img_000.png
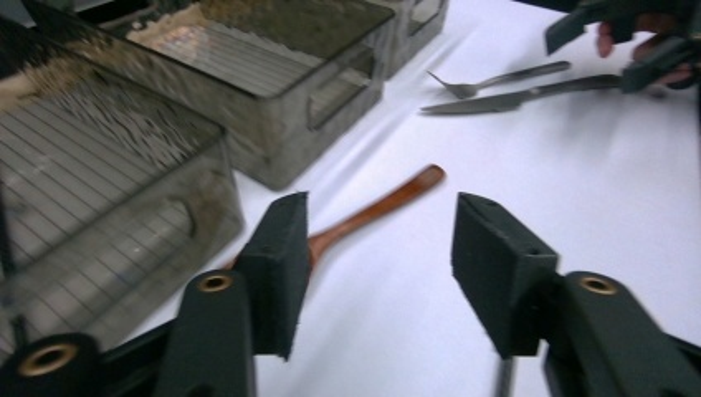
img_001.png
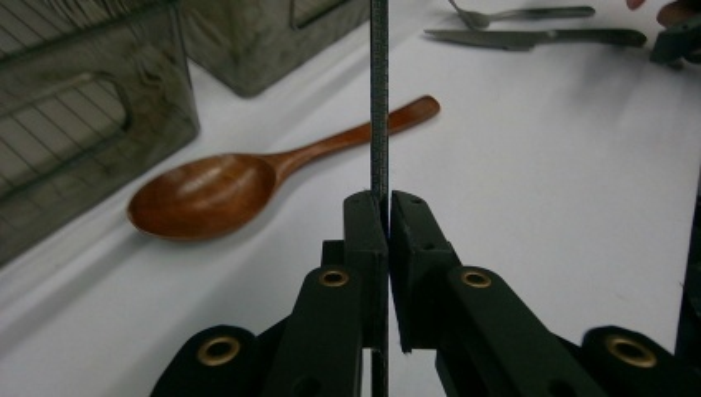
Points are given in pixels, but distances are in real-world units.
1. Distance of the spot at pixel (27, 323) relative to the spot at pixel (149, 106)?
Approx. 0.10 m
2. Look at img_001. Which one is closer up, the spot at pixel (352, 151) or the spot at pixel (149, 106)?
The spot at pixel (149, 106)
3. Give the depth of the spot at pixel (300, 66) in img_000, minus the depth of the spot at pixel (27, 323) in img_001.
0.22 m
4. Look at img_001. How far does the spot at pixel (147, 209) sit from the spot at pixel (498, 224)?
Approx. 0.18 m
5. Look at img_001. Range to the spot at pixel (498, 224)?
Approx. 0.20 m
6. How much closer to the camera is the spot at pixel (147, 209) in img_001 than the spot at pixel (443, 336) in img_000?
0.04 m
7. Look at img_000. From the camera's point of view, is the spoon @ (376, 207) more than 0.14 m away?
Yes
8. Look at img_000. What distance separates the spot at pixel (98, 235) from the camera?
Approx. 0.14 m
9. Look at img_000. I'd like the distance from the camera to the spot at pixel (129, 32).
Approx. 0.36 m
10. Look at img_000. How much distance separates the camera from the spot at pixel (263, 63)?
Approx. 0.36 m
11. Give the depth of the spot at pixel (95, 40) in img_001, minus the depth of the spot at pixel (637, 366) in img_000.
0.07 m
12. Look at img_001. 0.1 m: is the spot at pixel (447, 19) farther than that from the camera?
Yes
